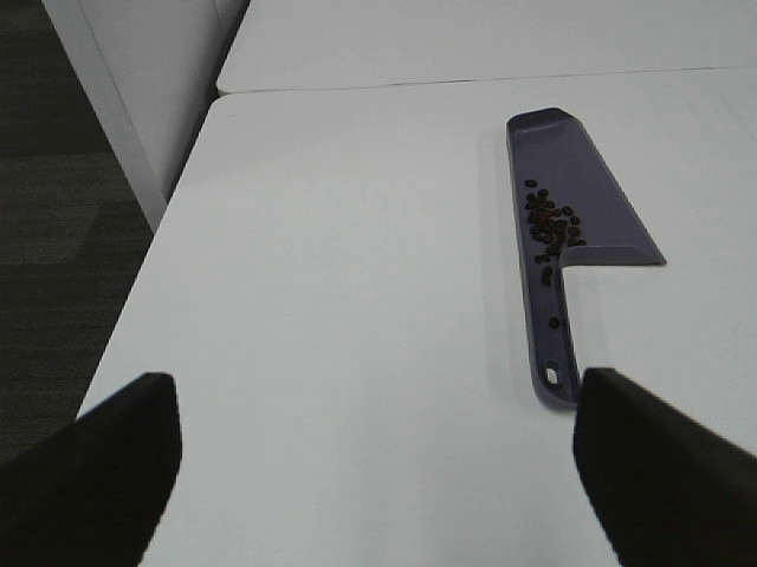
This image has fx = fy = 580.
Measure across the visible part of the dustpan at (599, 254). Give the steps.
Real size ≈ 11.9 cm
Endpoints: (520, 263), (658, 248)
Apparent size = sqrt((658 - 520)^2 + (263 - 248)^2) = 139 px
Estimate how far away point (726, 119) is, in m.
0.626
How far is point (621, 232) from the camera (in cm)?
52.1
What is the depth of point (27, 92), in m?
2.161
